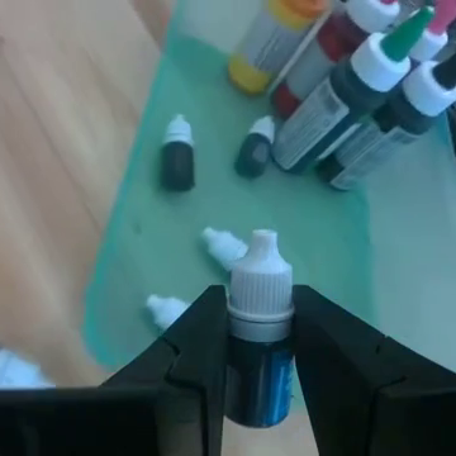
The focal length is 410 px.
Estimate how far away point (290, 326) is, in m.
0.098
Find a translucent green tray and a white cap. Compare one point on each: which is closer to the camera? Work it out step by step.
Translucent green tray: pixel (376, 247), depth ~ 28.4 cm
White cap: pixel (383, 71), depth ~ 20.4 cm
Depths: 20.4 < 28.4
Closer to the camera: white cap
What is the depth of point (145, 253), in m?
0.213
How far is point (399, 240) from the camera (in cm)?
29.6
